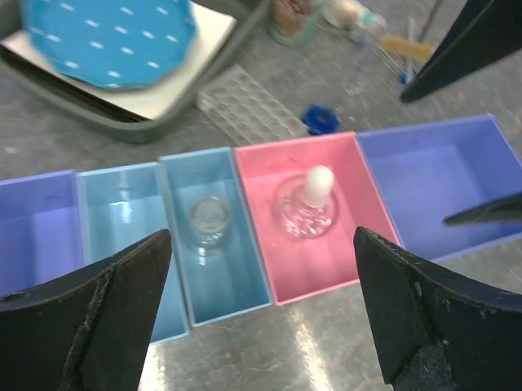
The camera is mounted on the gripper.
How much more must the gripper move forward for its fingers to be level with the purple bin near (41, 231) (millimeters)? 109
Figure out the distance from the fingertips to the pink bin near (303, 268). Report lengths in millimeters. 246
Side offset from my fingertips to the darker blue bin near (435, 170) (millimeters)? right: 257
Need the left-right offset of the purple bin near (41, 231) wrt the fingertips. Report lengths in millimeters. left: 241
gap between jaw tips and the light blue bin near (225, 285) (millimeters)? 227
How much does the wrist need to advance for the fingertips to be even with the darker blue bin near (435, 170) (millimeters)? 252
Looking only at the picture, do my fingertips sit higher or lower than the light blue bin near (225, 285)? higher
